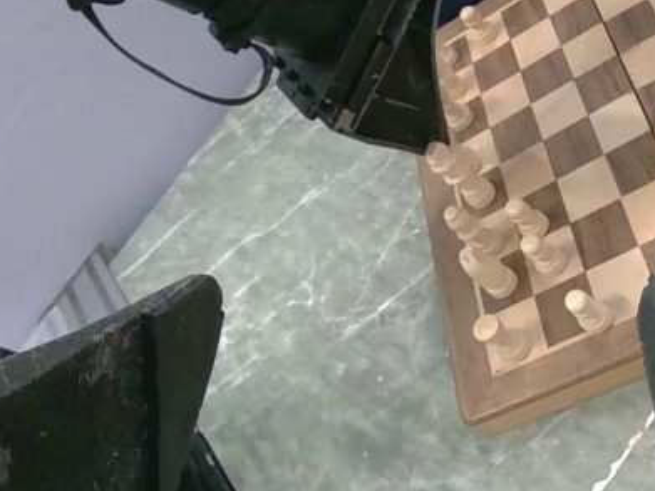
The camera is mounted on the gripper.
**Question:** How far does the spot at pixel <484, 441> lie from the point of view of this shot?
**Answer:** Roughly 38.0 cm from the viewpoint.

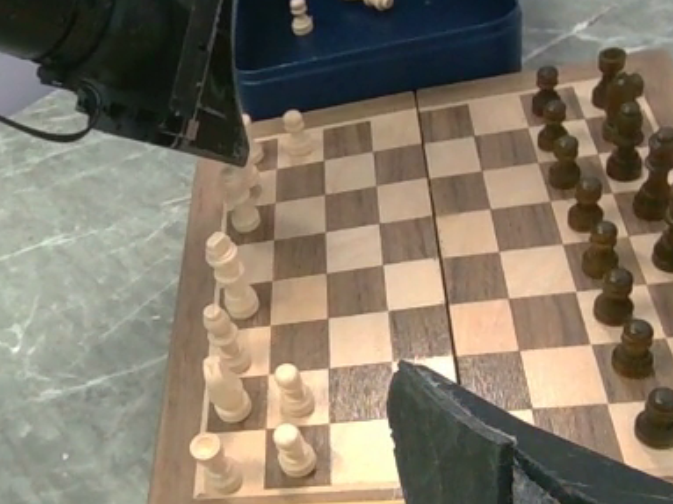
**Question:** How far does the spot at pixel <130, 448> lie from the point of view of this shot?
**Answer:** Roughly 38.7 cm from the viewpoint.

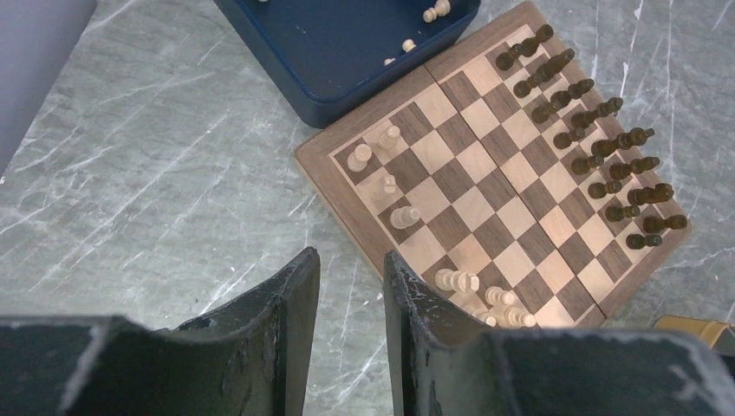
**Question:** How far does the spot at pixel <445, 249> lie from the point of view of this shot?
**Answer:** Roughly 32.0 cm from the viewpoint.

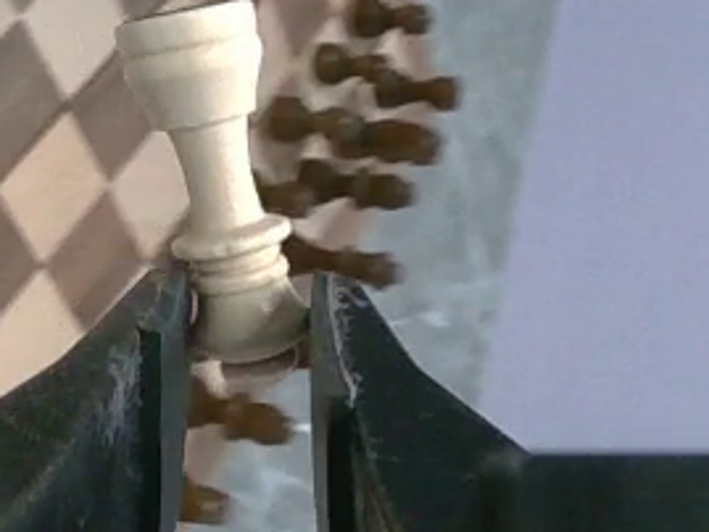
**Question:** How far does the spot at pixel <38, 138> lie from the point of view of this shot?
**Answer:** Roughly 28.6 cm from the viewpoint.

